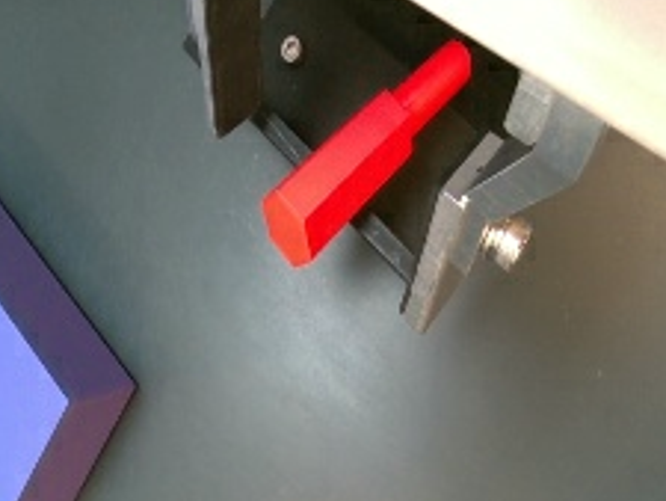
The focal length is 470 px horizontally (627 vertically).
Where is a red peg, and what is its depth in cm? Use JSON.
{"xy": [312, 206], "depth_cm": 14.1}
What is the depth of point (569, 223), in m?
0.195
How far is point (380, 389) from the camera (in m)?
0.214
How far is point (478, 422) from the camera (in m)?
0.202
